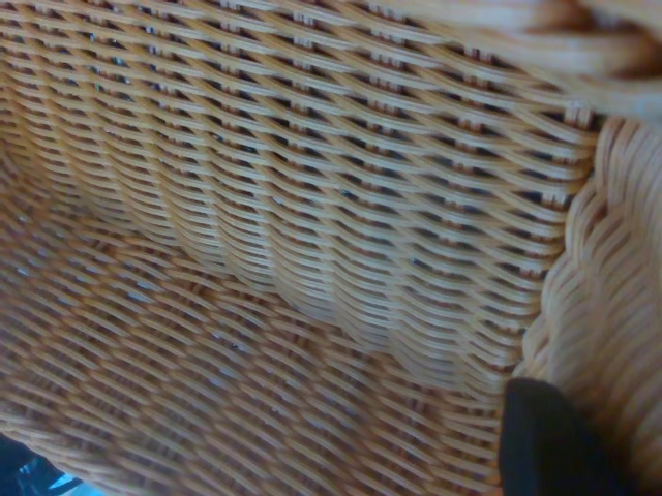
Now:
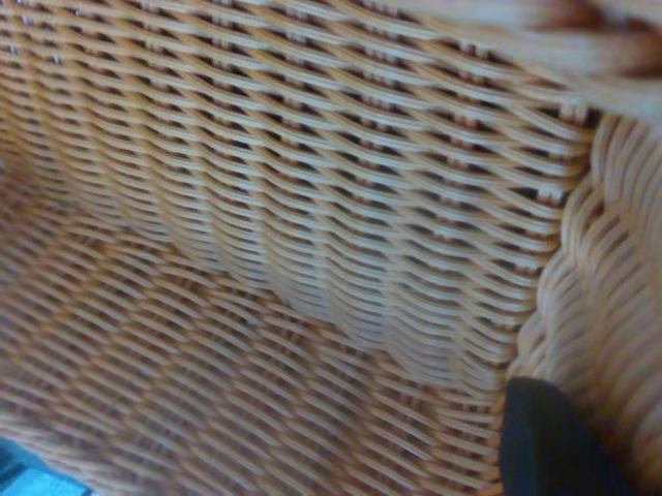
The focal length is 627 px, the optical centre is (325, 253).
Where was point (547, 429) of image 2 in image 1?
on the gripper
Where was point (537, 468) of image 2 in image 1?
on the gripper
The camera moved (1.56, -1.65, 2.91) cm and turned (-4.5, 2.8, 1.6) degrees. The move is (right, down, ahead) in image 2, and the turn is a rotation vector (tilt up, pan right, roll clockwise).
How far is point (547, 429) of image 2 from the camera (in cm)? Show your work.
Match in image 1: it moves with the camera, so can't triangulate
Depth: about 10.2 cm
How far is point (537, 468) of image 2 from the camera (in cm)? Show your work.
Match in image 1: it moves with the camera, so can't triangulate
Depth: about 9.4 cm
